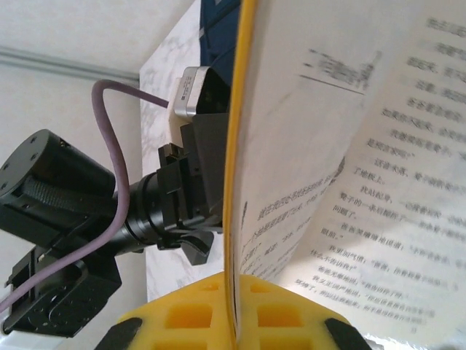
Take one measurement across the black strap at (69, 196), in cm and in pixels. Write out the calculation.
Real span ≈ 1.3 cm
Edge pixels: (66, 209), (71, 190)
Span in the image = √((71 − 66)² + (209 − 190)²) = 20 px
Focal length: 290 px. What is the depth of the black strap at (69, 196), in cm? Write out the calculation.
Depth = focal length × real span ÷ span in the image = 290 × 1.3 ÷ 20 = 18.9 cm
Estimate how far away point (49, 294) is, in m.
0.209
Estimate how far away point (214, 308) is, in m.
0.069
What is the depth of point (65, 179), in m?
0.185
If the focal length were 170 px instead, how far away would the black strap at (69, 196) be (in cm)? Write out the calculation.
Depth = focal length × real span ÷ span in the image = 170 × 1.3 ÷ 20 = 11.1 cm
